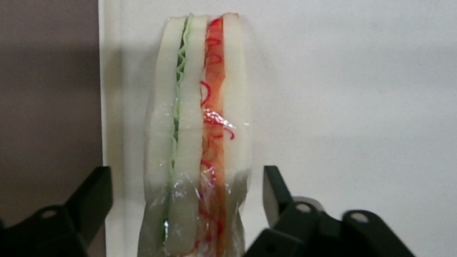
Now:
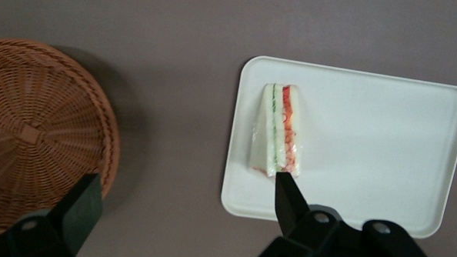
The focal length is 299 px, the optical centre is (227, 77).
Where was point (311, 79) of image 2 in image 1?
out of view
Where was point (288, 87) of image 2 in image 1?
[219, 19]
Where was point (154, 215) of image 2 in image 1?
out of view
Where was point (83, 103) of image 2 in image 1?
out of view
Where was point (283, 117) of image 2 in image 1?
[201, 92]
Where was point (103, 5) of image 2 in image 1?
out of view
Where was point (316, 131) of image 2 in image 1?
[296, 118]
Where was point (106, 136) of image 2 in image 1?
out of view
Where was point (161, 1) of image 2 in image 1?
out of view
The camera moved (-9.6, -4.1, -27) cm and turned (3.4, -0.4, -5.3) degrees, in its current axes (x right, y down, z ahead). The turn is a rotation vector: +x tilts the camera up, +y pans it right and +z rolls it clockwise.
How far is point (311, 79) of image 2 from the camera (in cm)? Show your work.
Same point in image 1: out of view, so can't triangulate
Depth ≈ 47.2 cm
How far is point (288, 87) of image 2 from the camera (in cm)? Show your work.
Same point in image 1: (219, 19)
Lens distortion: small
Corrected for the turn = (219, 19) rotated by (-3.4, 0.4, 5.3) degrees = (226, 37)
Shift in x = 226 - 288 = -62 px
Pixels from centre = 226 - 227 = -1 px
Depth = (focal length × move right - pixels from centre × move ahead) / shift = (299 × (-9.6) - (-1) × (-27)) / (-62) = (-2870.4 - 27) / (-62) = -2897.4 / (-62) = 46.7 cm
